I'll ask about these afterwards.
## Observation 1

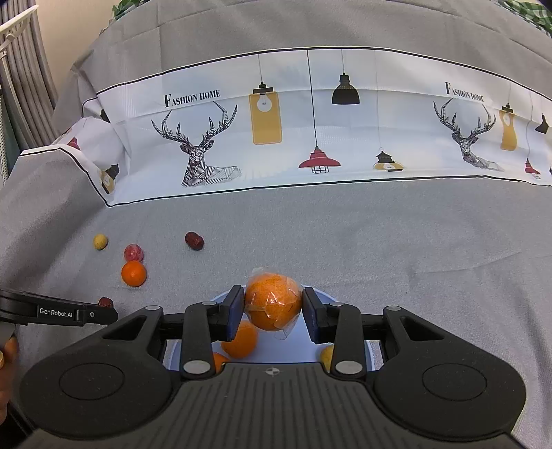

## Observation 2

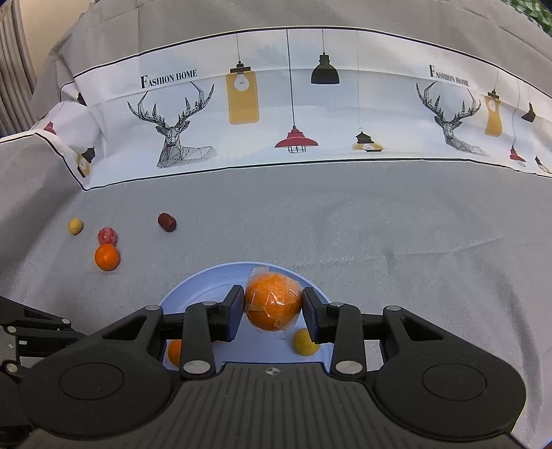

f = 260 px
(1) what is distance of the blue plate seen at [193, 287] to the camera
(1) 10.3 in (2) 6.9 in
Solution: (1) 10.3 in
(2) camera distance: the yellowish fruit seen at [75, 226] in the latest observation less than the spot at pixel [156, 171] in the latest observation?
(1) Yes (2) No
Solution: (1) Yes
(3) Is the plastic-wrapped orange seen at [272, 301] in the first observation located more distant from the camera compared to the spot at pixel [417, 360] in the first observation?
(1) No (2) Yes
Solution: (2) Yes
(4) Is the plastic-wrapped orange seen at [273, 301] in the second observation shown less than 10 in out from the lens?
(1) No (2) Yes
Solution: (2) Yes
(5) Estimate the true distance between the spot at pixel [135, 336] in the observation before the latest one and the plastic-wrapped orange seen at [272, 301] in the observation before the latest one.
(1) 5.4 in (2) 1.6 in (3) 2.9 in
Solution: (3) 2.9 in
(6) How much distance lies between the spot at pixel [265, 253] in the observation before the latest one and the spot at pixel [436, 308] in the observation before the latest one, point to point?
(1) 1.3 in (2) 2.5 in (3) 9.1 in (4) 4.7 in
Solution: (3) 9.1 in
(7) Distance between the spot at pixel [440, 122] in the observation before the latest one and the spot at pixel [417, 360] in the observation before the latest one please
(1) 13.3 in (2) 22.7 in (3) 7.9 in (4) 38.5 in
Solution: (2) 22.7 in
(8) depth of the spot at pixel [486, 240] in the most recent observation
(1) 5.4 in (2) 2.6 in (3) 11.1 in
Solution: (3) 11.1 in
